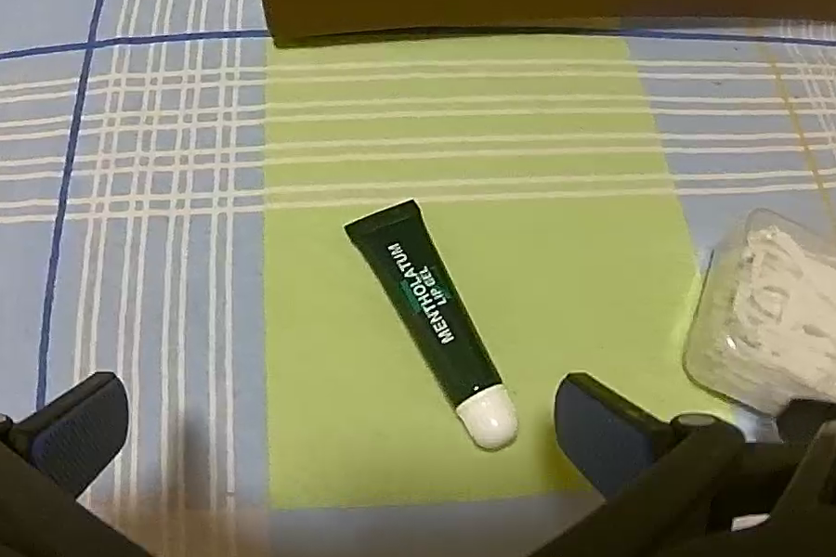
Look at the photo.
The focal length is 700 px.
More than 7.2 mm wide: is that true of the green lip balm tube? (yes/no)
yes
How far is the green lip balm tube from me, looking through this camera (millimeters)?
Its depth is about 217 mm.
